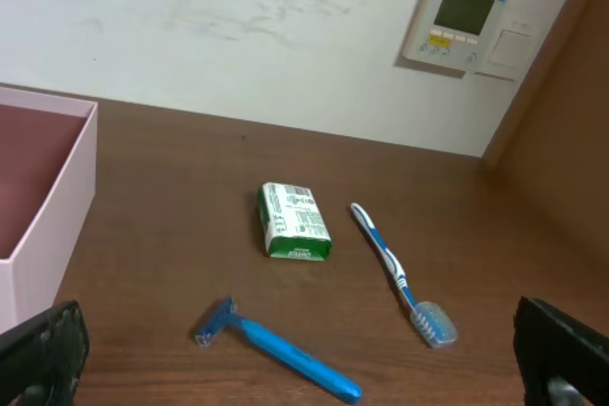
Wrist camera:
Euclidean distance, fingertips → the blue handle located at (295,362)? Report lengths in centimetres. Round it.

21 centimetres.

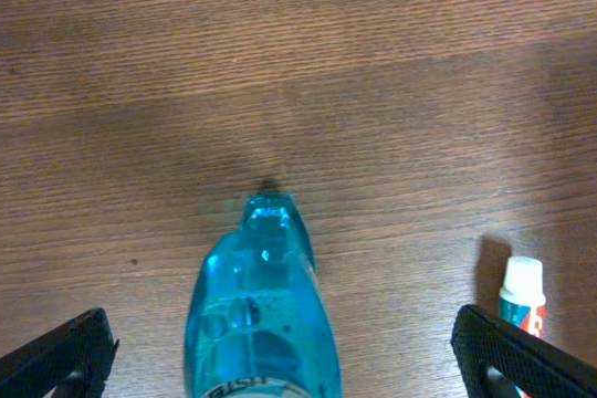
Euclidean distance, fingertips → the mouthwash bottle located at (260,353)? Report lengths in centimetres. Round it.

2 centimetres.

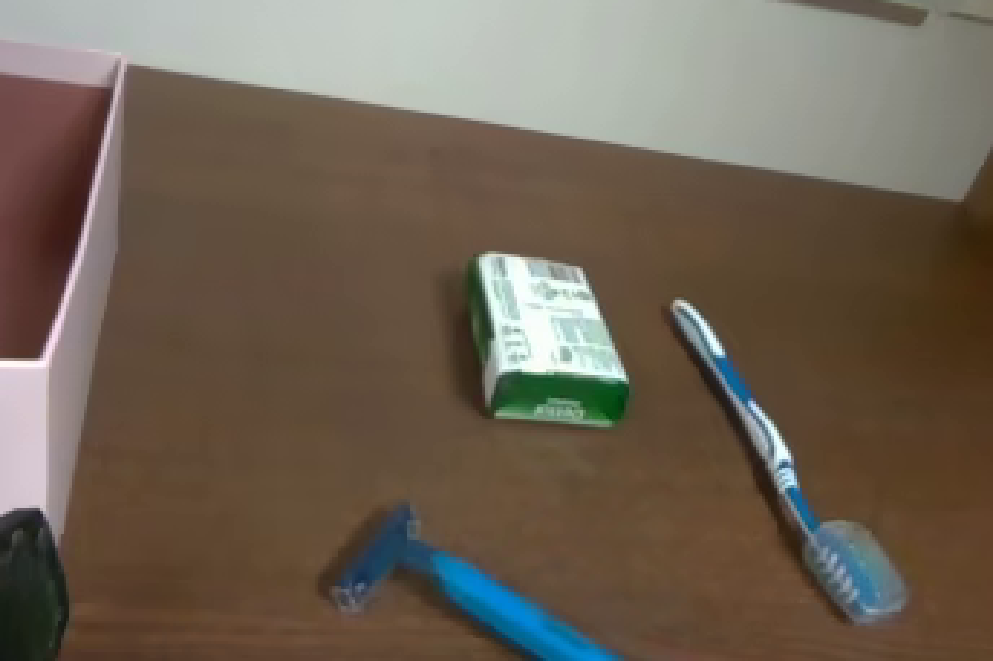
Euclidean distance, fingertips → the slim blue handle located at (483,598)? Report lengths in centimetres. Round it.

21 centimetres.

